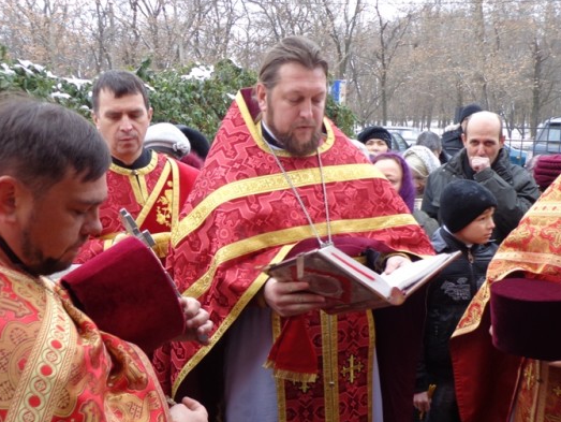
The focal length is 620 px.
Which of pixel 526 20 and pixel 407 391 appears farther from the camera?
pixel 526 20

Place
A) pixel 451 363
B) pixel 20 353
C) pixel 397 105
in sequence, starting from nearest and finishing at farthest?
pixel 20 353, pixel 451 363, pixel 397 105

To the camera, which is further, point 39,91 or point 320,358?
point 39,91

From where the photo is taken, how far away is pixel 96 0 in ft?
86.3

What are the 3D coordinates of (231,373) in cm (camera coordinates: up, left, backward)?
(-73, 22, -276)

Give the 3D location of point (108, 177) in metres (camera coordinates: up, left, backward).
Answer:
(0.19, 0.97, -3.55)

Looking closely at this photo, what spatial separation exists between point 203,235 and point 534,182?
9.53 ft

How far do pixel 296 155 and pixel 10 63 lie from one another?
4592 mm

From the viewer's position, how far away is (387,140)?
6.26 m

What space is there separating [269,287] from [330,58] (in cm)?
2336

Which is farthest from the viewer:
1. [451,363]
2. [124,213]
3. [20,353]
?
[451,363]

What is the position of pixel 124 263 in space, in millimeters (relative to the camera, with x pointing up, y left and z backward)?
(-145, 426, -1706)

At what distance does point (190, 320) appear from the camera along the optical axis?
201 cm

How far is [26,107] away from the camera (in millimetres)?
1344

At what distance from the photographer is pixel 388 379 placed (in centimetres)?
303

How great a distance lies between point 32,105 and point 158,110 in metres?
7.36

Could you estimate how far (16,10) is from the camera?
26.9m

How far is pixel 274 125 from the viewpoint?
281 centimetres

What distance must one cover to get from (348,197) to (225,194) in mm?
576

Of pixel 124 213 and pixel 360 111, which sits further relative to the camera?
pixel 360 111

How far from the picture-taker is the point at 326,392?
2.70 m

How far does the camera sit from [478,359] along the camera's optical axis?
292 centimetres

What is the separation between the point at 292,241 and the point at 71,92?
5610 mm
